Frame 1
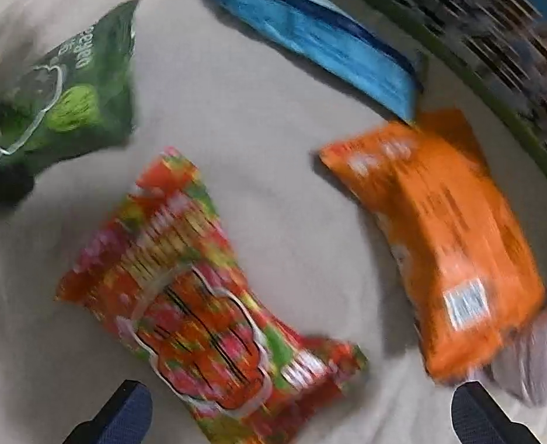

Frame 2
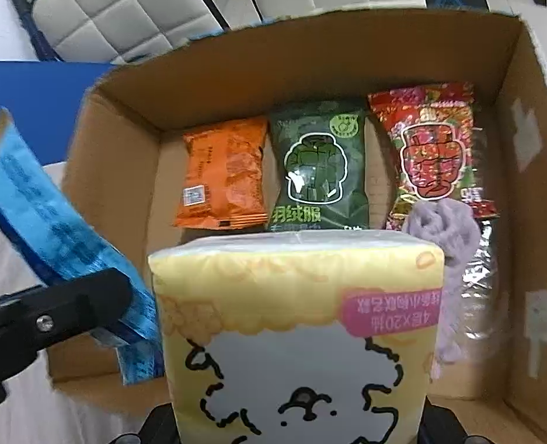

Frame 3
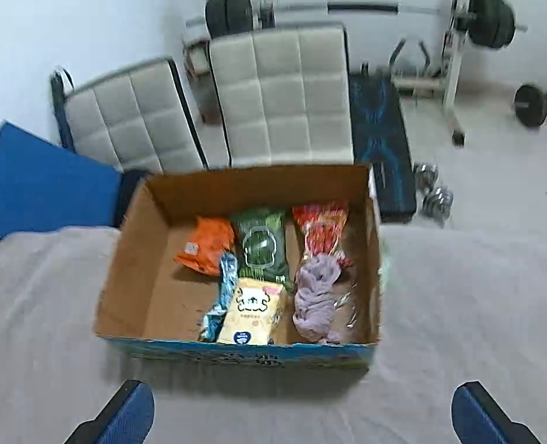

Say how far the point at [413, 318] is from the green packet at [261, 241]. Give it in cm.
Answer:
24.9 cm
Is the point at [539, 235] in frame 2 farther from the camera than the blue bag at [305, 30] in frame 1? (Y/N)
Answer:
Y
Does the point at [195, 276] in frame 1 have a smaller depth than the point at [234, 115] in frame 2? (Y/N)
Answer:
Y
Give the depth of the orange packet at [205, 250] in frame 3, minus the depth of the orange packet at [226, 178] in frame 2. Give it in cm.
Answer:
22.9 cm
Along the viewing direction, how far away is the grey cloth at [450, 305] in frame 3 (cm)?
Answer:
44.9 cm
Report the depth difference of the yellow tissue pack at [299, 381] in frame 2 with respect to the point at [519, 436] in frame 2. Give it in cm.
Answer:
-7.9 cm
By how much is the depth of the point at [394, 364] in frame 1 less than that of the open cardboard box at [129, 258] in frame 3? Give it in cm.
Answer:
34.3 cm
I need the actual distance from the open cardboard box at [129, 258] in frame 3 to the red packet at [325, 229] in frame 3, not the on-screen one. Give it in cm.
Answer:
29.4 cm
